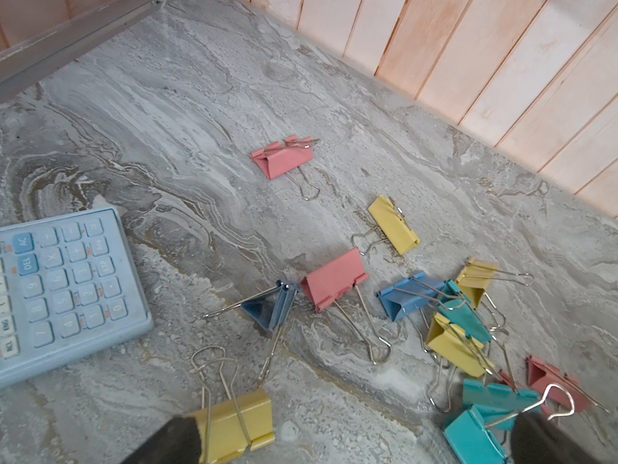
1. Is the yellow-and-blue calculator @ 5,304 lost if only the left half of the frame is kept?
(1) yes (2) no
2
2. If the arm slides the yellow-and-blue calculator @ 5,304 to the right in the image, does that move it toward or away from the yellow binder clip @ 238,427?
(1) away from (2) toward
2
3. If a banner gradually covered the image from the bottom up, which of the yellow-and-blue calculator @ 5,304 or the yellow binder clip @ 238,427 would be hidden first?
(1) the yellow-and-blue calculator (2) the yellow binder clip
2
4. Rejecting the object shown higher in the frame, which of the yellow binder clip @ 238,427 or the yellow-and-blue calculator @ 5,304 would be chosen?
(1) the yellow binder clip (2) the yellow-and-blue calculator
1
